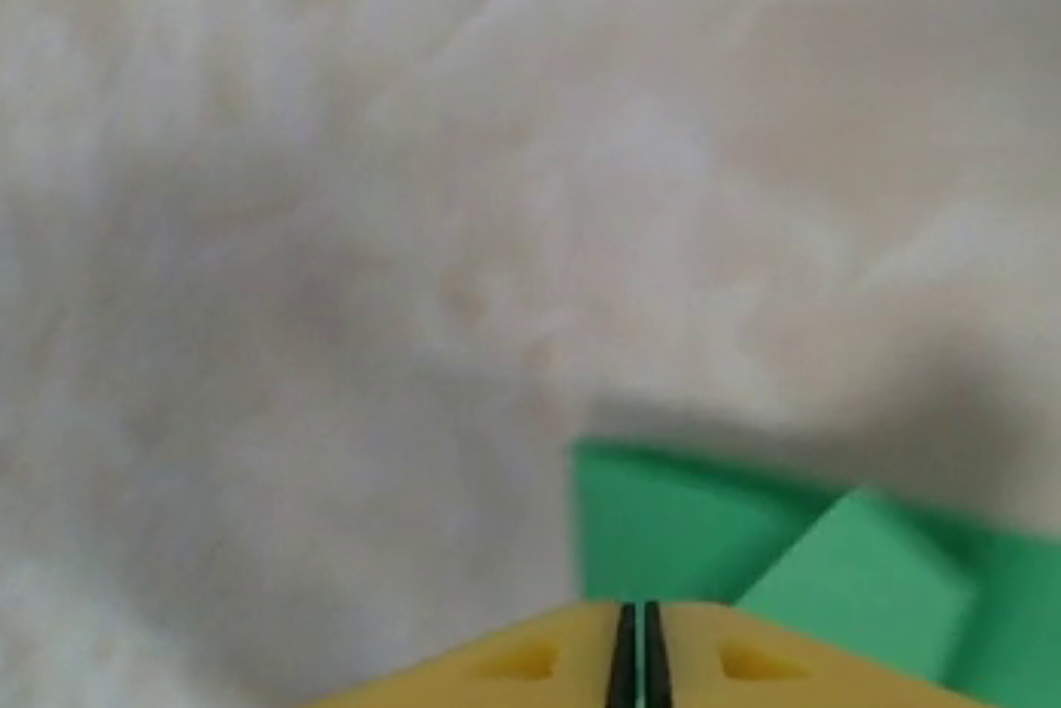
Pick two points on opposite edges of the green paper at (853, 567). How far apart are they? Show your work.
Real span ≈ 2.3 cm
Edge pixels: (792, 544), (968, 611)
Span in pixels = sqrt((968 - 792)^2 + (611 - 544)^2) = 188 px
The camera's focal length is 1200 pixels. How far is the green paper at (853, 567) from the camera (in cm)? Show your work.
Depth = focal length * real span / span in pixels = 1200 * 2.3 / 188 = 14.7 cm
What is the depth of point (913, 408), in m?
0.154
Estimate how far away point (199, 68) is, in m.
0.288
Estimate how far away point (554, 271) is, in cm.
20.2
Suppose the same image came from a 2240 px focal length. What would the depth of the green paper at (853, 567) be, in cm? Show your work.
Depth = focal length * real span / span in pixels = 2240 * 2.3 / 188 = 27.4 cm
